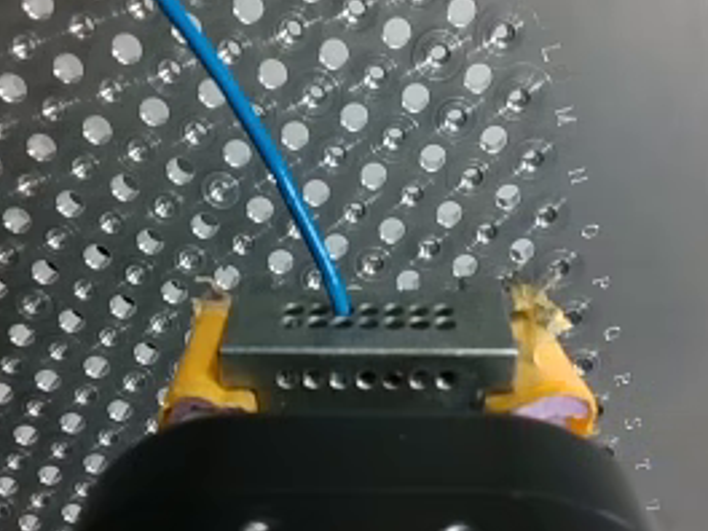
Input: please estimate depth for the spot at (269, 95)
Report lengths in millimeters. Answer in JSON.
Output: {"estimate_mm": 254}
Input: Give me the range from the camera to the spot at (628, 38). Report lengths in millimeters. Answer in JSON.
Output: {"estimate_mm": 242}
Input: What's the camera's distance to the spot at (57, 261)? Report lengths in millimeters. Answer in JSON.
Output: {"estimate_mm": 282}
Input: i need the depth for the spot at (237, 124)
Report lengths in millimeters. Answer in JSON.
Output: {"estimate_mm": 259}
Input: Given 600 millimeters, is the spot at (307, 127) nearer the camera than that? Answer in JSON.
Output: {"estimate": true}
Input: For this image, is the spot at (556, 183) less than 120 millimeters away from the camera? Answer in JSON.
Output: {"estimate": false}
